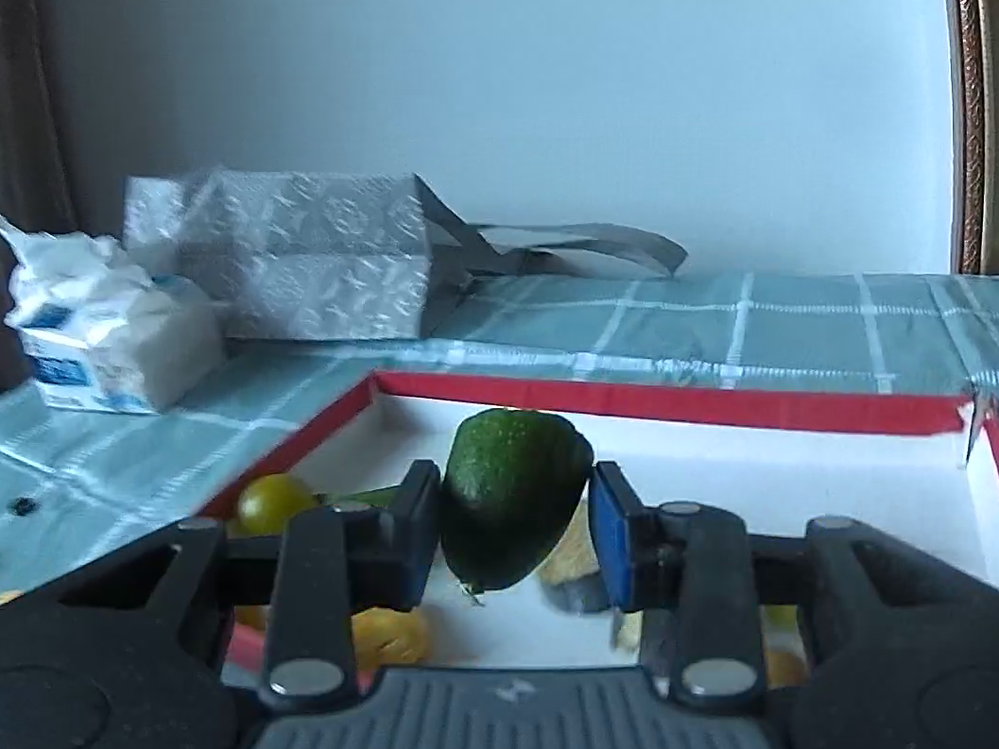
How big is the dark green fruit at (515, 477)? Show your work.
True span ≈ 3.5 cm
Endpoints: (486, 589), (533, 411)
Apparent span = √((533 − 486)² + (589 − 411)²) = 184 px
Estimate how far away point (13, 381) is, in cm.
86.6
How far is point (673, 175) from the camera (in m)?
0.703
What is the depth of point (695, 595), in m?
0.072
